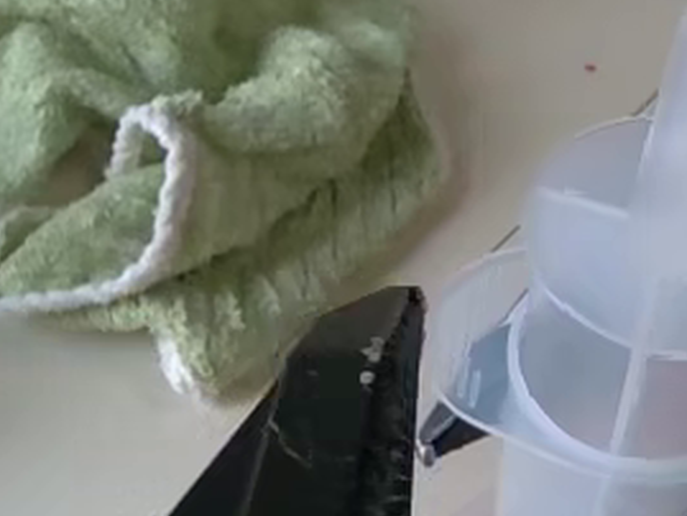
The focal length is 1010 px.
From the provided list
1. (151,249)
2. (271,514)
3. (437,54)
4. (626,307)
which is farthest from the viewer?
(437,54)

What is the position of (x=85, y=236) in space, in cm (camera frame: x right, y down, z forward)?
(-8.9, -0.8, 36.8)

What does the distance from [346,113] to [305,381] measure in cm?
31.4

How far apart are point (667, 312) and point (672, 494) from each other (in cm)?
2.9

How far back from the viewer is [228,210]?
0.363m

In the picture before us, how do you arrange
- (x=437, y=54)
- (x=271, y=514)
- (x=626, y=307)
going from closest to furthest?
(x=271, y=514)
(x=626, y=307)
(x=437, y=54)

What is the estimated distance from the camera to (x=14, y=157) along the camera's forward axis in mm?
410

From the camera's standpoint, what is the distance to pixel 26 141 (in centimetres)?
40.7

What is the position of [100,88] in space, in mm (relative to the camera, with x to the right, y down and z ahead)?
(-92, -66, 404)

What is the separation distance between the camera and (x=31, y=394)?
36.6 cm

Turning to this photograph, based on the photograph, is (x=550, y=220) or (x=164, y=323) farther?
(x=164, y=323)

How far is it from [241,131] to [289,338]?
76mm

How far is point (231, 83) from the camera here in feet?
1.424

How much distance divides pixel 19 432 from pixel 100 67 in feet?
0.506

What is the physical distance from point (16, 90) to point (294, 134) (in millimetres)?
116

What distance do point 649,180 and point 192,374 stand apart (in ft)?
0.839

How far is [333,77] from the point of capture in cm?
39.1

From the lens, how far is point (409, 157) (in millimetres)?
422

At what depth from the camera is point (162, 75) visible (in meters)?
0.421

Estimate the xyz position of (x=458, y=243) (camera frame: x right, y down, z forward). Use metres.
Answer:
(0.047, -0.006, 0.408)

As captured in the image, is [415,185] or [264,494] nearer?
[264,494]

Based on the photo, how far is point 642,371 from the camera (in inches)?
4.54

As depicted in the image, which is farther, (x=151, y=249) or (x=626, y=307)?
(x=151, y=249)
